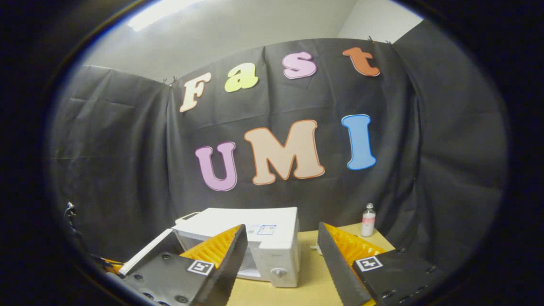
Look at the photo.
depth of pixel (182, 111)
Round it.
The camera is separated from pixel (182, 111) by 0.85 metres.
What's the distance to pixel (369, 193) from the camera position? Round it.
From where the picture was taken, pixel (369, 193) is about 0.67 metres away.
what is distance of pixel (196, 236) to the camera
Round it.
Looking through the camera, pixel (196, 236) is about 0.37 metres away.
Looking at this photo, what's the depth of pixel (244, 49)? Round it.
As far as I can tell, pixel (244, 49) is 0.81 metres from the camera.
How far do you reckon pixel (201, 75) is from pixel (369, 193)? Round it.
distance from pixel (201, 75) to pixel (369, 193) is roughly 1.32 metres
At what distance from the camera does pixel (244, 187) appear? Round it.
In this image, the depth of pixel (244, 187) is roughly 0.80 metres.
